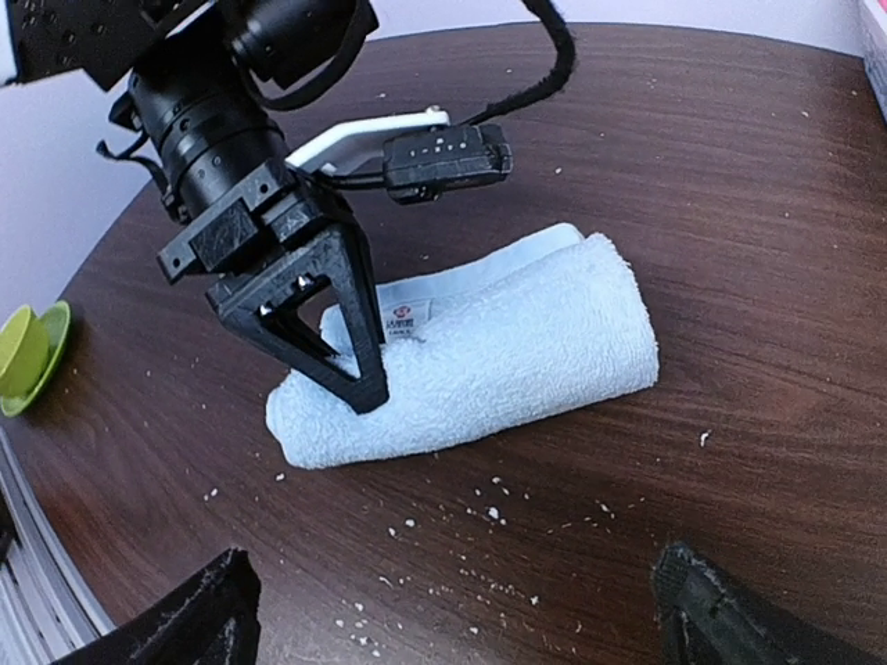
<question>left or right to line up w/ the towel seen at <528, 333>? Use a full sentence.</question>
<answer>To line up with the towel seen at <528, 333>, the gripper must shift right.</answer>
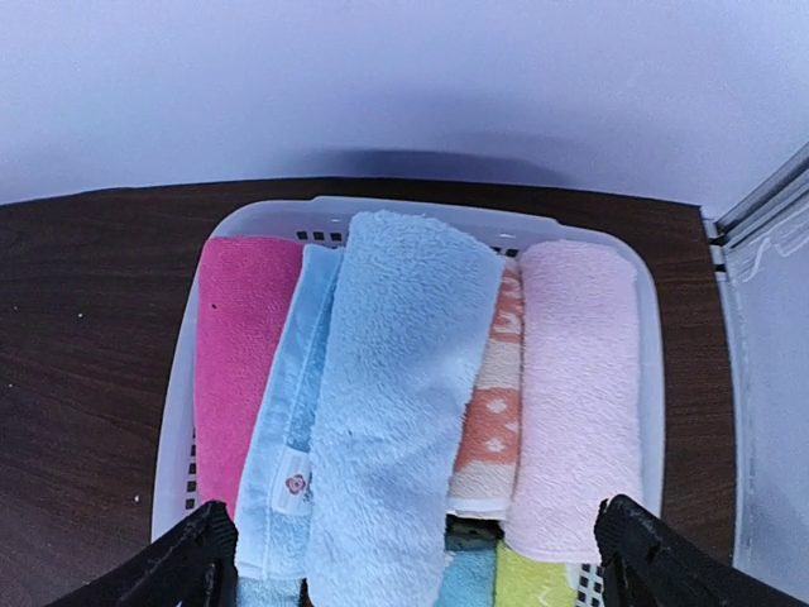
<question>left or right to line up w/ the blue towel seen at <273, 506>? Use a full sentence.</question>
<answer>To line up with the blue towel seen at <273, 506>, the gripper must shift left.</answer>
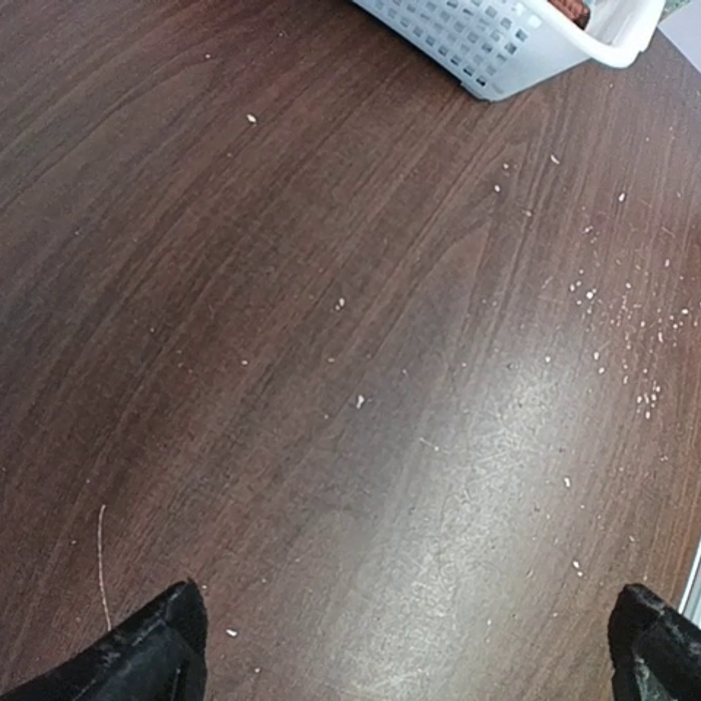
<question>left or right to line up w/ the basket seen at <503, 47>? Use a full sentence.</question>
<answer>To line up with the basket, the gripper must shift right.</answer>
